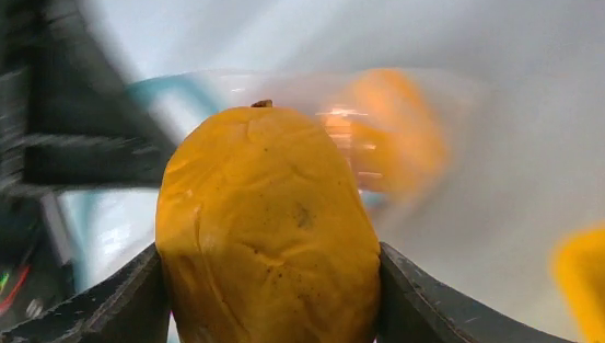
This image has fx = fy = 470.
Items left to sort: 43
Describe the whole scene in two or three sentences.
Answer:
A rounded yellow-orange object with a small dark stub at its top fills the middle of the view, with dark gripper parts around it. Behind it is a pale surface with a blurry see-through item that has orange patches. Part of another yellow thing shows at the right edge.
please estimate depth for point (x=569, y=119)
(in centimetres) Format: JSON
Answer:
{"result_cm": 32.3}
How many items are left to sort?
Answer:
There are 43 items left to sort.
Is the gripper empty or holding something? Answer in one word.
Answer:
Holding
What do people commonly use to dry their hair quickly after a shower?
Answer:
A hair dryer
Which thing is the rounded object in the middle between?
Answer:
It is between the dark fingers of the gripper.
